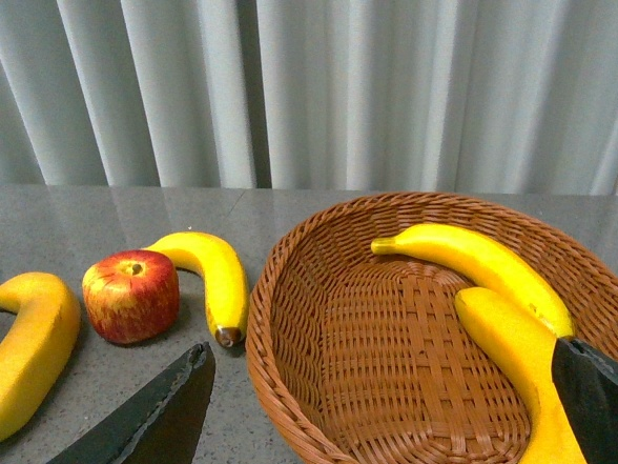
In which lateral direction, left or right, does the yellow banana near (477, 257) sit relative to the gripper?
Right.
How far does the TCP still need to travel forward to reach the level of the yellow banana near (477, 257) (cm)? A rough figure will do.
24 centimetres.
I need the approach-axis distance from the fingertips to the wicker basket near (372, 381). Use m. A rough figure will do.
0.13 metres.
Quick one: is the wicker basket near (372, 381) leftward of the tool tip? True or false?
False.
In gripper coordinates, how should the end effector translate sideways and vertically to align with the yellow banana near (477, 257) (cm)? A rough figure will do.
Right: 12 centimetres / down: 12 centimetres.
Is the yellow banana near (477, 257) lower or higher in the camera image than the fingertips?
Higher.
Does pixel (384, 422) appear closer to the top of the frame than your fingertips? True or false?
False.
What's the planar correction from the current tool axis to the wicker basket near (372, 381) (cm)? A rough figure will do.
Right: 2 centimetres / down: 15 centimetres.
